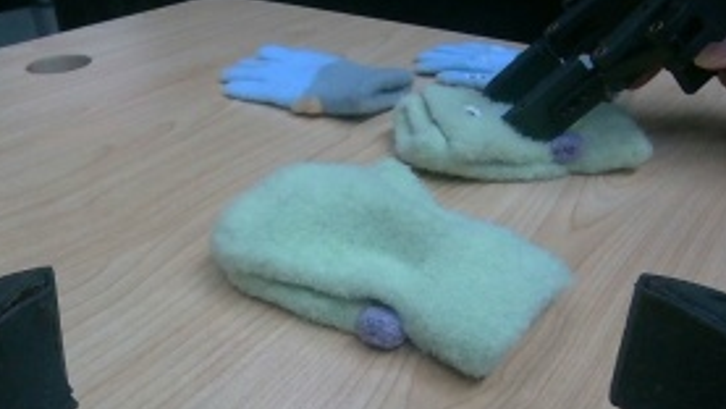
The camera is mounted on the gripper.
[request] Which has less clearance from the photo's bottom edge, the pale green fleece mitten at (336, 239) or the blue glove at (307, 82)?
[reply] the pale green fleece mitten
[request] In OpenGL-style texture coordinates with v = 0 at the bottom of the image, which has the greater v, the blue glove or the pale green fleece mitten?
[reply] the blue glove
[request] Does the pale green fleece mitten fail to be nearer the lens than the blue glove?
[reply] no
